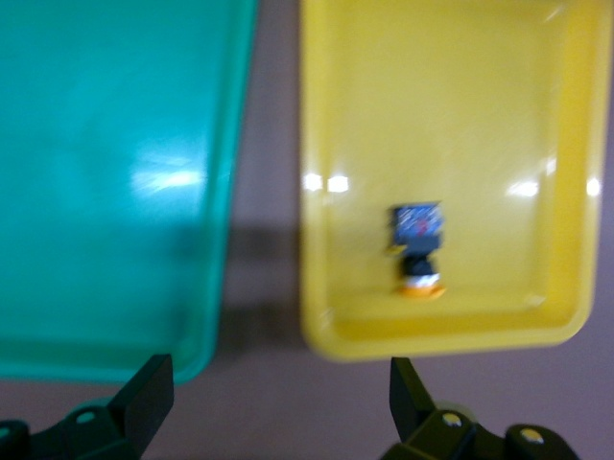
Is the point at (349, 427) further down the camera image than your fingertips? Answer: Yes.
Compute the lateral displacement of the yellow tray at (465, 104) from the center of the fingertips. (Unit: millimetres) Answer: Looks like 151 millimetres to the right.
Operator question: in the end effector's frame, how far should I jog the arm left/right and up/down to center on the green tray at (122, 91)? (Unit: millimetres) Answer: You'd move 130 millimetres to the left and 152 millimetres up.
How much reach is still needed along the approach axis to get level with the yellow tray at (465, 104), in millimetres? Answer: 181 millimetres in the pointing direction.
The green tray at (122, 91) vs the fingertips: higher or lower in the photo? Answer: In the photo, the green tray at (122, 91) appears higher than the fingertips.
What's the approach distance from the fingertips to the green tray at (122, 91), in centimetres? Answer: 13.5 centimetres more.
